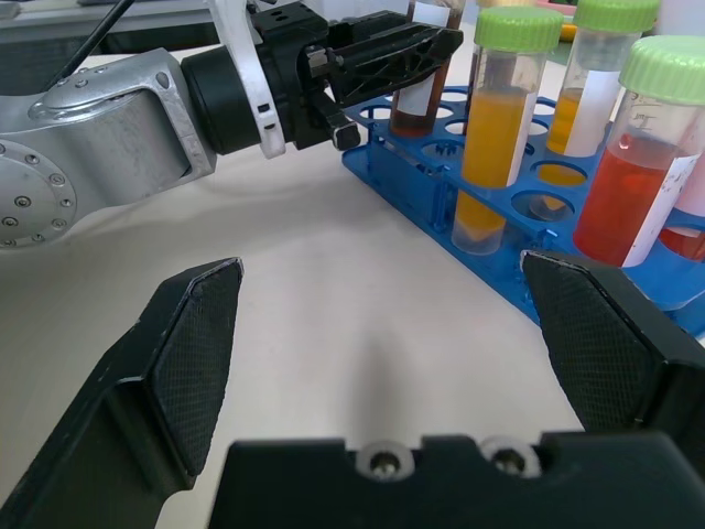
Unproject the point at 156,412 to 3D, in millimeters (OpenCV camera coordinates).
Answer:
(-27, 21, 62)

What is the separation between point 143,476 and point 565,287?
0.261 ft

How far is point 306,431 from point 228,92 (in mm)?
148

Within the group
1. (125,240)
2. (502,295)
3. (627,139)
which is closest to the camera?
(627,139)

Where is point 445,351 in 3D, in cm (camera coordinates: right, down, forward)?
(4.3, 3.8, 18.9)

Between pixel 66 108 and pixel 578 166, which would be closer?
pixel 66 108

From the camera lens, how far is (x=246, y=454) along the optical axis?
50 millimetres

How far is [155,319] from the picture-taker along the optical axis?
0.069 m

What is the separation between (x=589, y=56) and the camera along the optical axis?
8.04 inches

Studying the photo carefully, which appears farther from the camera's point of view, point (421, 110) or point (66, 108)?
point (421, 110)

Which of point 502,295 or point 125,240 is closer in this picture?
point 502,295

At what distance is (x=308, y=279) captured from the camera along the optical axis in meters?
0.227

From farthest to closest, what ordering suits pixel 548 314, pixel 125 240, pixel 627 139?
pixel 125 240
pixel 627 139
pixel 548 314

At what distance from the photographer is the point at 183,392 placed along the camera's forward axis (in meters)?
0.069

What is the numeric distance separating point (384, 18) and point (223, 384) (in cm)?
20.2

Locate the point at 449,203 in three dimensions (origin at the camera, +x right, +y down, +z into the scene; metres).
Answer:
(0.057, -0.034, 0.241)

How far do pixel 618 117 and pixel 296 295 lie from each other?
152 mm

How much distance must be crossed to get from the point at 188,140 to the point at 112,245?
99 millimetres

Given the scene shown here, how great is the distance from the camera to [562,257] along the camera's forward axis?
87 mm

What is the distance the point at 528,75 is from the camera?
177 mm

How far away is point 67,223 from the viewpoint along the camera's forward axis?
19.6 cm

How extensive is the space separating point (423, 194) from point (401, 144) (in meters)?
0.032

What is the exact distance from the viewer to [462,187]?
0.698 feet
